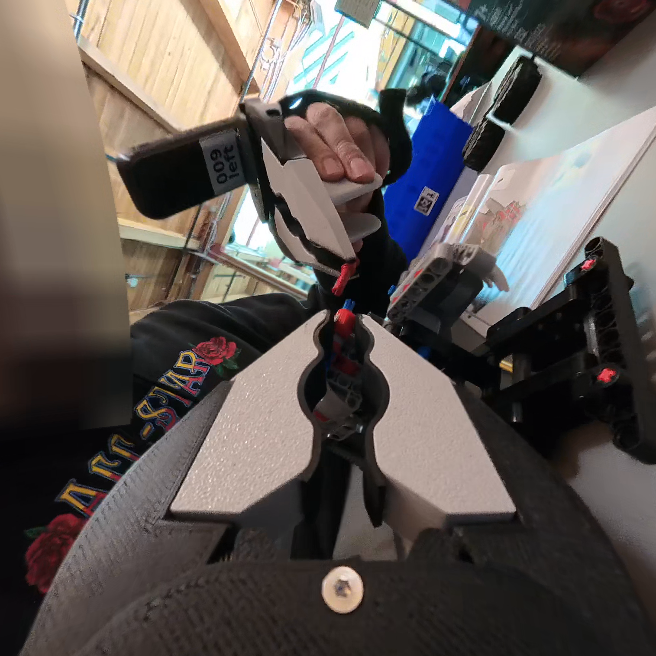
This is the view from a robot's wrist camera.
[INFO] nearer the camera, the blue bin near (431, 165) or the open instruction booklet near (580, 210): the open instruction booklet
[INFO] nearer the camera, point (27, 605) or point (625, 651): point (625, 651)
[INFO] nearer the camera, point (431, 255) or point (457, 348): point (431, 255)
[INFO] nearer the camera, point (269, 74) or point (344, 119): point (344, 119)
[INFO] point (404, 59) camera range: 506.7 cm
